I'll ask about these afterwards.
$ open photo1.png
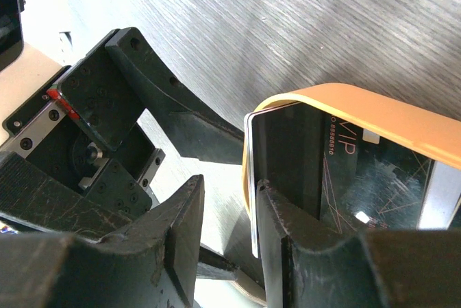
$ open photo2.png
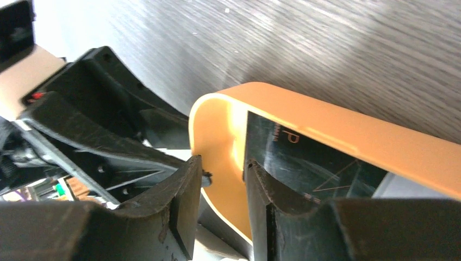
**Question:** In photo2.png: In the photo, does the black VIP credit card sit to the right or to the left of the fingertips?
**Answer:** right

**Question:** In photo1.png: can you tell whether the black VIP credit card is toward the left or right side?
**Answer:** right

